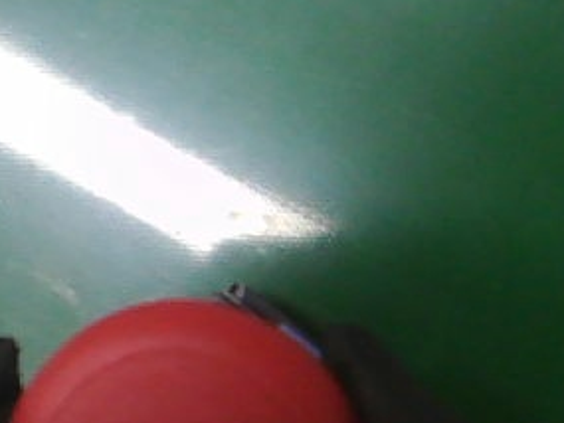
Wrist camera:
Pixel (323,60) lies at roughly 17.8 cm from the camera.
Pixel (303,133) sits 17.8 cm from the camera.
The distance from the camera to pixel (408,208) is 17.7 cm.
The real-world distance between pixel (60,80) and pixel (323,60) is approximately 4.9 cm.
